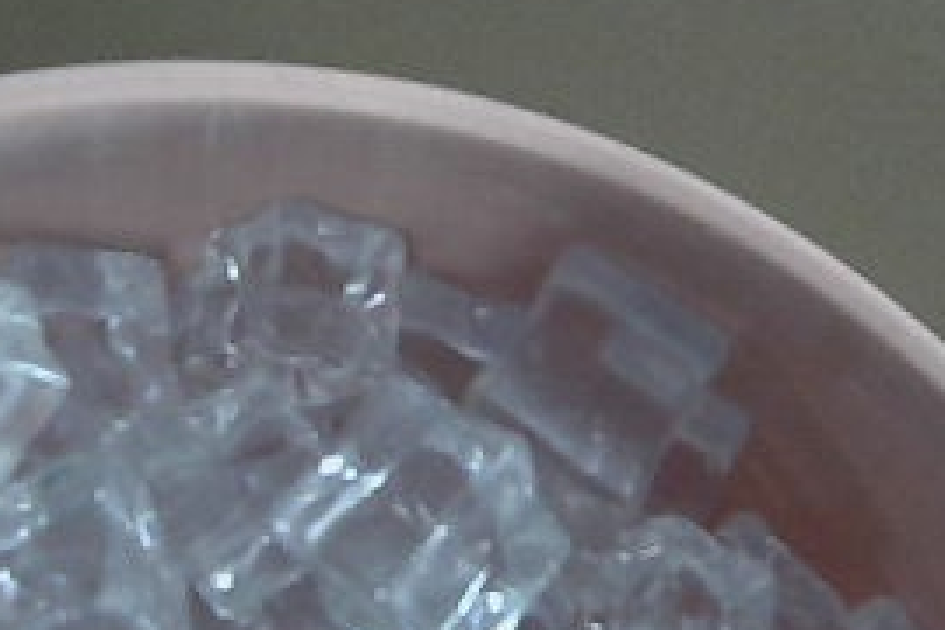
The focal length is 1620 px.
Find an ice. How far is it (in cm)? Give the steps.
Position in the image: (295, 288)
Endpoints: (187, 283), (398, 315)
Apparent span = √((398 - 187)² + (315 - 283)²) = 213 px
Real span ≈ 2.5 cm
Distance from the camera = focal length · real span / apparent span = 1620 · 2.5 / 213 = 19.0 cm
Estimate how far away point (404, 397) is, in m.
0.177
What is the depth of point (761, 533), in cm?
19.8
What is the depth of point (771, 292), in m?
0.155
